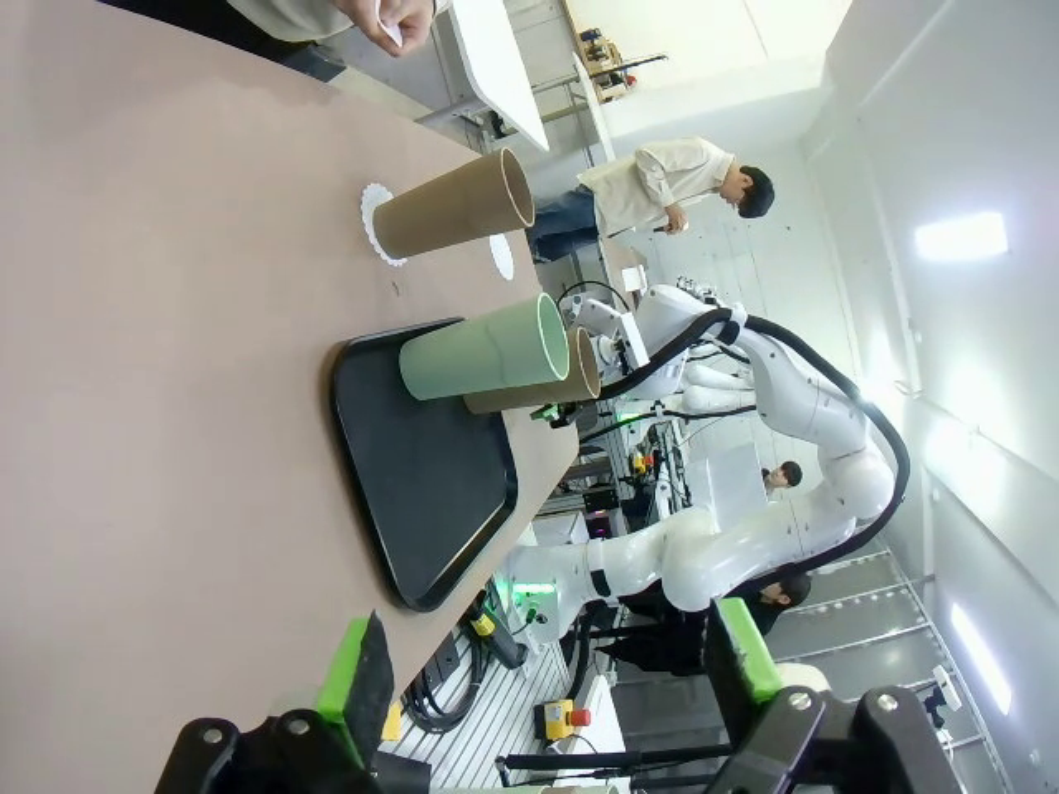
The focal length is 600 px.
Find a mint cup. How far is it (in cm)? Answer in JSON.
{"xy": [505, 348], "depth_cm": 55.3}
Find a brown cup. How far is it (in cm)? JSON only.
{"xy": [480, 199], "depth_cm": 55.9}
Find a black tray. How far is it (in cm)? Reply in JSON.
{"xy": [427, 463], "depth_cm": 61.9}
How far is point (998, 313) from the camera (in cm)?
235.3
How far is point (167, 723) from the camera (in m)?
0.264
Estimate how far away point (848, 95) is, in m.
3.447
